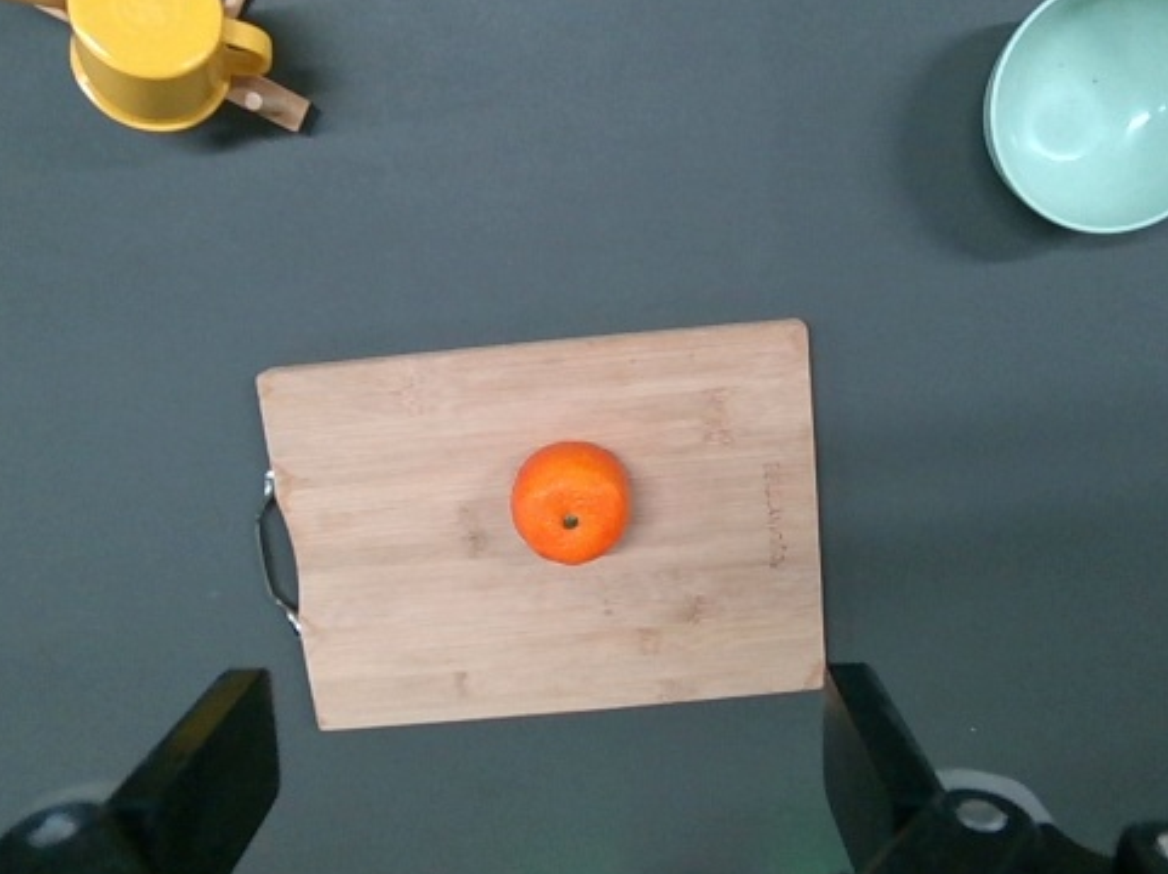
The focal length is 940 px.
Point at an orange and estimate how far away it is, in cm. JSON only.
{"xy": [569, 501], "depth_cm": 51.8}
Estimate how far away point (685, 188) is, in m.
0.553
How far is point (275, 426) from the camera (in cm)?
56.5
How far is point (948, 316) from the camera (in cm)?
56.6
